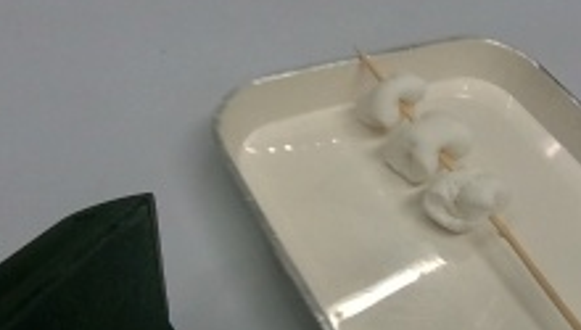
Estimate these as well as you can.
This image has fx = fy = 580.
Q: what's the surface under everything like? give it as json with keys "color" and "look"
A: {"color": "light grey", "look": "plain and smooth"}
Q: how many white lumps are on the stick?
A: there are three of them on the stick.
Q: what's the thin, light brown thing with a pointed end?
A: a wooden skewer
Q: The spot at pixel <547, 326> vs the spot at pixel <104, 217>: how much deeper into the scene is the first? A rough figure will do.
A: 4 inches
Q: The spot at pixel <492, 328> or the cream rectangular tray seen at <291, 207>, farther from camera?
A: The cream rectangular tray seen at <291, 207>
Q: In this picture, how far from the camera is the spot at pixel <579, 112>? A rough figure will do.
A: 9 inches
